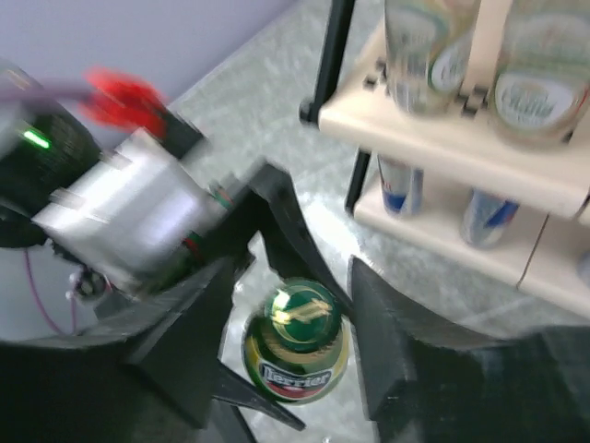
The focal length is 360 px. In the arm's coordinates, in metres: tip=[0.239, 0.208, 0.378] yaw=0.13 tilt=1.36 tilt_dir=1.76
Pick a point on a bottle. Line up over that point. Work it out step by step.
Bottle: pixel (429, 32)
Going straight down, the gripper lands at: (378, 359)
Error right in the picture ≈ 0.082 m
Error up in the picture ≈ 0.175 m
Picture right, in the arm's axes = (cos(yaw), sin(yaw)) = (cos(0.13), sin(0.13)) = (0.992, 0.130)
Picture up, in the arm's axes = (-sin(yaw), cos(yaw)) = (-0.130, 0.992)
Move = error right × picture right + error up × picture up = 0.082 × (0.992, 0.130) + 0.175 × (-0.130, 0.992) = (0.059, 0.184) m
Goal = tip + move = (0.239, 0.208) + (0.059, 0.184) = (0.298, 0.392) m
Length of the move = √(0.059² + 0.184²) = 0.193 m
Already lined up (within 0.02 m)? 0.193 ≥ 0.02, so no
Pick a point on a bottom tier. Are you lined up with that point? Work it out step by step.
Bottom tier: pixel (433, 230)
Going straight down, the gripper lands at: (378, 359)
Error right in the picture ≈ 0.090 m
Error up in the picture ≈ 0.158 m
Picture right, in the arm's axes = (cos(yaw), sin(yaw)) = (cos(0.13), sin(0.13)) = (0.992, 0.130)
Picture up, in the arm's axes = (-sin(yaw), cos(yaw)) = (-0.130, 0.992)
Move = error right × picture right + error up × picture up = 0.090 × (0.992, 0.130) + 0.158 × (-0.130, 0.992) = (0.069, 0.168) m
Goal = tip + move = (0.239, 0.208) + (0.069, 0.168) = (0.308, 0.376) m
Length of the move = √(0.069² + 0.168²) = 0.182 m
Lined up (within 0.02 m)? 0.182 ≥ 0.02, so no
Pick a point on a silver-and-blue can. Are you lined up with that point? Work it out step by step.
Silver-and-blue can: pixel (402, 180)
Going straight down, the gripper lands at: (378, 359)
Error right in the picture ≈ 0.056 m
Error up in the picture ≈ 0.181 m
Picture right, in the arm's axes = (cos(yaw), sin(yaw)) = (cos(0.13), sin(0.13)) = (0.992, 0.130)
Picture up, in the arm's axes = (-sin(yaw), cos(yaw)) = (-0.130, 0.992)
Move = error right × picture right + error up × picture up = 0.056 × (0.992, 0.130) + 0.181 × (-0.130, 0.992) = (0.032, 0.187) m
Goal = tip + move = (0.239, 0.208) + (0.032, 0.187) = (0.271, 0.395) m
Length of the move = √(0.032² + 0.187²) = 0.190 m
Lined up (within 0.02 m)? 0.190 ≥ 0.02, so no
